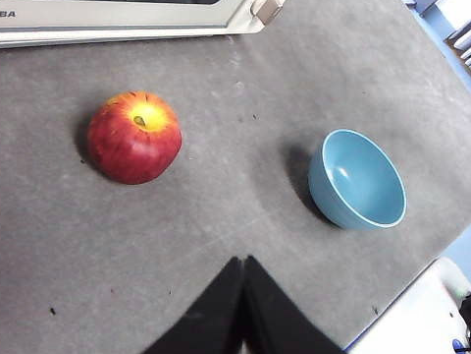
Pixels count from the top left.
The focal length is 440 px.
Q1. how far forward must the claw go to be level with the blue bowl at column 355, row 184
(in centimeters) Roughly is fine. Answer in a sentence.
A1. Depth-wise, along the approach, the blue bowl at column 355, row 184 lies in front of the fingers by 39 cm.

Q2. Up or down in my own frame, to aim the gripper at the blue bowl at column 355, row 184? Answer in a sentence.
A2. For pointing at the blue bowl at column 355, row 184, the required vertical shift in gripper coordinates is down.

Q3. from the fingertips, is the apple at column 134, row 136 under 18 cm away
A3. No.

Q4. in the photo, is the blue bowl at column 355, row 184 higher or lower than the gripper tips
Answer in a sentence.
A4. The blue bowl at column 355, row 184 is higher in the photo.

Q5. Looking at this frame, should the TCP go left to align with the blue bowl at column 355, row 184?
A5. No.

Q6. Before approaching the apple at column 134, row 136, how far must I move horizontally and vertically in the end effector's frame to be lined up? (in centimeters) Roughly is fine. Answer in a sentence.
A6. Aligning the claw with the apple at column 134, row 136 in gripper coordinates takes 8 cm to the left and 3 cm down.

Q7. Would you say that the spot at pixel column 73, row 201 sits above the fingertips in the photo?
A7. Yes.

